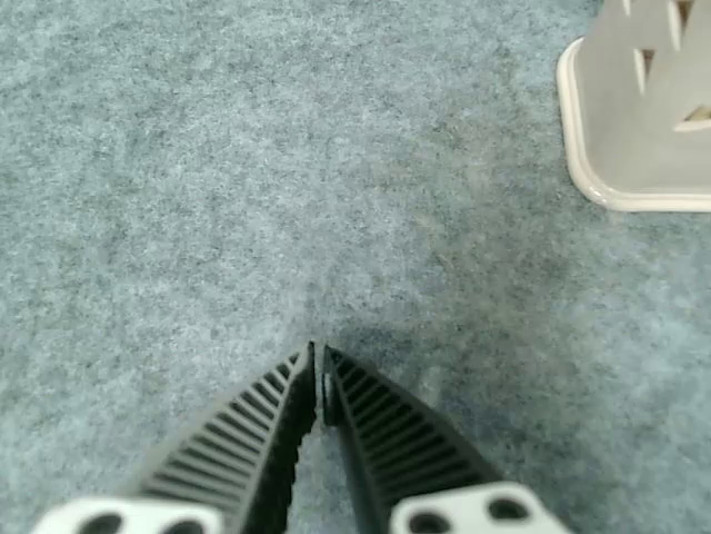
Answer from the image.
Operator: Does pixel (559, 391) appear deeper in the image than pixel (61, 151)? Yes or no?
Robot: no
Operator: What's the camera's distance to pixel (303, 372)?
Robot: 11.9 cm, roughly.
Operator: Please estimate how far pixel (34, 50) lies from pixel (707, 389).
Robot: Around 26.5 cm.
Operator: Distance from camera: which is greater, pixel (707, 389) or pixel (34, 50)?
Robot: Pixel (34, 50) is further away.
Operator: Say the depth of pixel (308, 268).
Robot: Depth: 16.6 cm.
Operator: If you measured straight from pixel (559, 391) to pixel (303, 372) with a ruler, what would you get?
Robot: I'd say 8.3 cm.
